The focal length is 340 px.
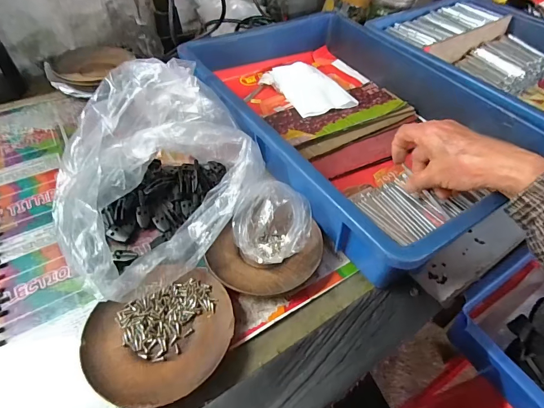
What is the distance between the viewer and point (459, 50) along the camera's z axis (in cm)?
55.1

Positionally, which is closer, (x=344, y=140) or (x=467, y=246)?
(x=467, y=246)

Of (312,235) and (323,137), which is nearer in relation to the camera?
(312,235)

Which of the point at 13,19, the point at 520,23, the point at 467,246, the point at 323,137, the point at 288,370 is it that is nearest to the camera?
the point at 288,370

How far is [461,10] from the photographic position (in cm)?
61.4

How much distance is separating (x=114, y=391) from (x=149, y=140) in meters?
0.228

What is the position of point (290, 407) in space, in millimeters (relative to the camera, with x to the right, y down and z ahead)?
(14, 151, 257)

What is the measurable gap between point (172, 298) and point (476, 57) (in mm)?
600

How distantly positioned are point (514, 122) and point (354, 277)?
27.5 cm

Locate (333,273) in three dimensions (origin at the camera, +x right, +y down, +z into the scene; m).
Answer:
(0.061, 0.068, 0.336)

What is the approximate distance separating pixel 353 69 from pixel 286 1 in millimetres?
193

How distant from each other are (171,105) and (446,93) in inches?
14.25

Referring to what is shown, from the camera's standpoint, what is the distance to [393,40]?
0.513m

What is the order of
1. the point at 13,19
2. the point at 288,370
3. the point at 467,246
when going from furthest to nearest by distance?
the point at 13,19
the point at 467,246
the point at 288,370

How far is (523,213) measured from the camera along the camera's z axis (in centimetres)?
27.0

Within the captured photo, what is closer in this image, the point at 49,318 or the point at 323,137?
the point at 49,318

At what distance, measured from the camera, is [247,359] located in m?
0.288

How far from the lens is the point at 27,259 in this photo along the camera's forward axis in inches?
13.72

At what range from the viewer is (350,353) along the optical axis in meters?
0.284

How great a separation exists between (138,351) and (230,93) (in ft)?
0.924

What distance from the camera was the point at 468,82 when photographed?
0.440 metres

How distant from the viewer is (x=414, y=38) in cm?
53.7

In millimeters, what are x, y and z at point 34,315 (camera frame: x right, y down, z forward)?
(-207, 98, 315)
